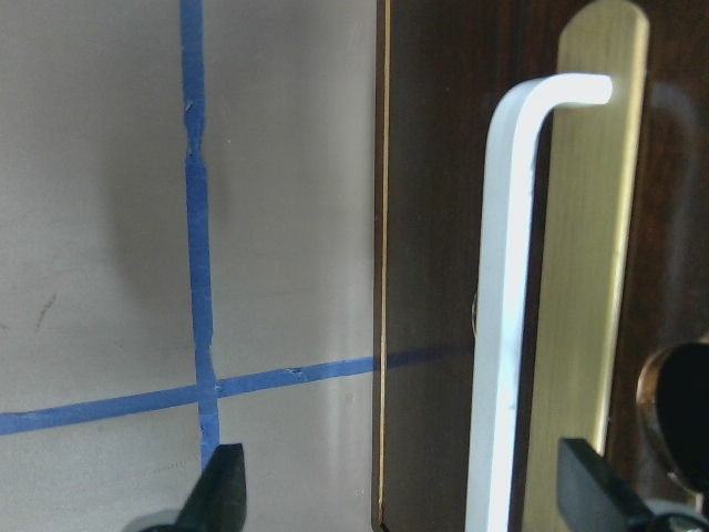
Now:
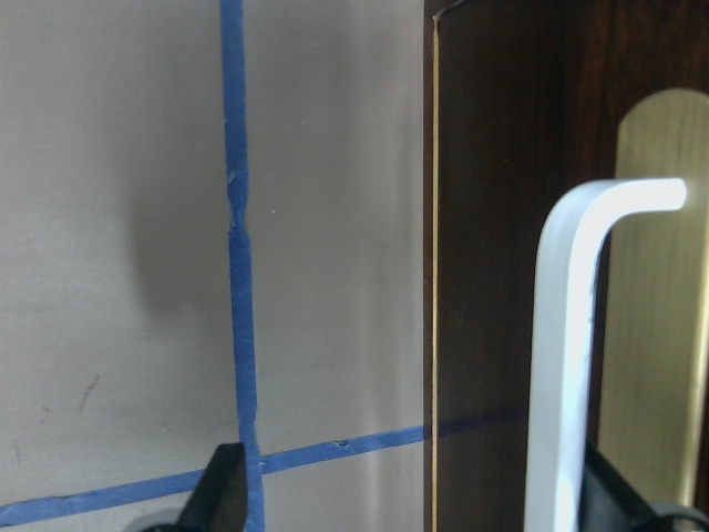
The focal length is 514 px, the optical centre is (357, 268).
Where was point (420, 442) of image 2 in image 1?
[370, 372]
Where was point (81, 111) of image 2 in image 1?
[37, 29]
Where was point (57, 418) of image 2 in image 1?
[13, 335]
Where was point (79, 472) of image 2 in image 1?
[35, 389]
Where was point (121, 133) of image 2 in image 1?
[77, 54]
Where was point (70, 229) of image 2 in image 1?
[26, 148]
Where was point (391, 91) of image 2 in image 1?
[345, 30]
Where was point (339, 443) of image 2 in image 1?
[292, 371]
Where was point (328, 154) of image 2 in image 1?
[283, 88]
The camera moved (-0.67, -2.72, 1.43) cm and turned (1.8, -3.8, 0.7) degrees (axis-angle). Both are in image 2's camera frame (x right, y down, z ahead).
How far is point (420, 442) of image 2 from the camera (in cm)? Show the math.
Same point in image 1: (370, 372)
Lens distortion: small
Without the rotation = (370, 372) rotated by (-1.8, 3.8, -0.7) degrees = (406, 389)
Parallax in y = 389 - 442 = -53 px
Pixels from centre = 389 - 268 = 121 px
Depth = (focal length × move down - pixels from centre × move ahead) / parallax = (514 × (-2.72) - 121 × 1.43) / (-53) = (-1398.08 - 173.03) / (-53) = -1571.11 / (-53) = 29.6 cm
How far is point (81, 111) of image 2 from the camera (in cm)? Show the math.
Same point in image 1: (37, 29)
Lens distortion: small
Without the rotation = (37, 29) rotated by (-1.8, 3.8, -0.7) degrees = (84, 60)
Parallax in y = 60 - 111 = -51 px
Pixels from centre = 60 - 268 = -208 px
Depth = (focal length × move down - pixels from centre × move ahead) / parallax = (514 × (-2.72) - (-208) × 1.43) / (-51) = (-1398.08 - (-297.44)) / (-51) = -1100.64 / (-51) = 21.6 cm
